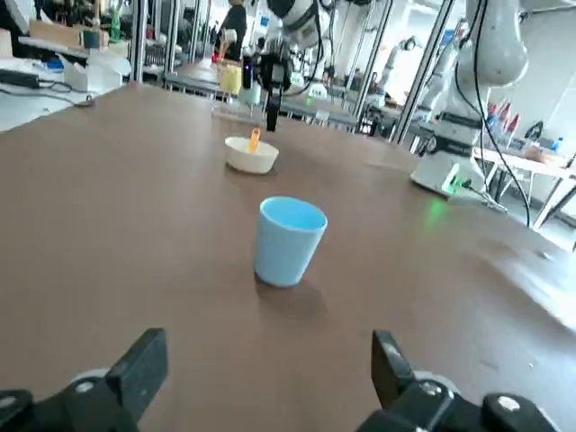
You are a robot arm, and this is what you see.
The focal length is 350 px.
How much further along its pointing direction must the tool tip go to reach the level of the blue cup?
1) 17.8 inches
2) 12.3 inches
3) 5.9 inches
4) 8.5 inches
4

